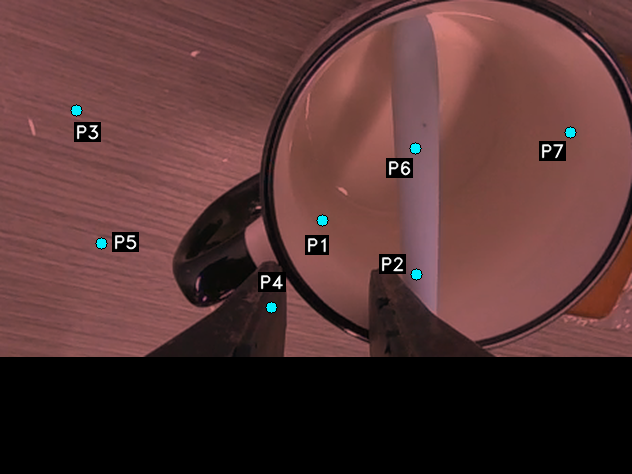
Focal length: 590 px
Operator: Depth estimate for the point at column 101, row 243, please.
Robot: 10 in
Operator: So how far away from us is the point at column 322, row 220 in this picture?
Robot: 7 in
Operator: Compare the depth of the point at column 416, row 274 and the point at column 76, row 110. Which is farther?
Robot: The point at column 76, row 110
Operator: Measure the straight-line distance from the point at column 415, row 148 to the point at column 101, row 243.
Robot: 6 in
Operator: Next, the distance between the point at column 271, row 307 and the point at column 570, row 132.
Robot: 4 in
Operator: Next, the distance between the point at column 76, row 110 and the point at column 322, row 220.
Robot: 5 in
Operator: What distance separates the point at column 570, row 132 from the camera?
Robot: 6 in
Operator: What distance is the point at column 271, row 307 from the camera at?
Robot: 5 in
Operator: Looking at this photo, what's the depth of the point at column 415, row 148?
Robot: 6 in
